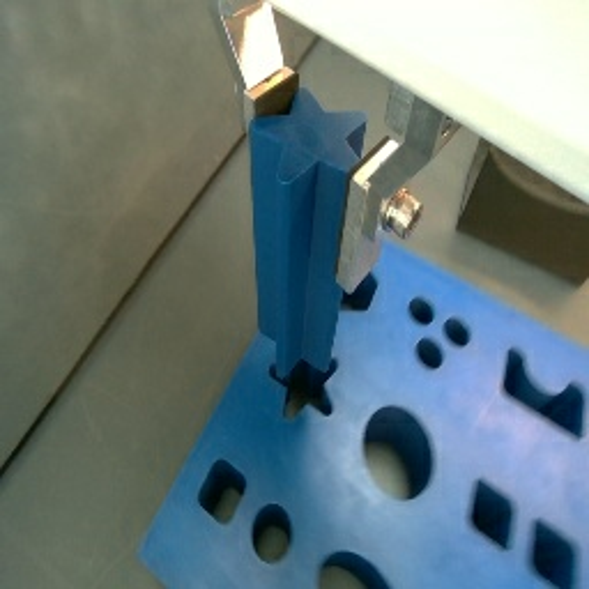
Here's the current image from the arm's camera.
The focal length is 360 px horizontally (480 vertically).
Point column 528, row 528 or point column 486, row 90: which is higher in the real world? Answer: point column 486, row 90
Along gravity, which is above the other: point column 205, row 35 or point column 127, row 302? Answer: point column 205, row 35
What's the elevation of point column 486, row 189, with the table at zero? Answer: approximately 4.3 cm
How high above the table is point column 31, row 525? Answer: approximately 0.0 cm
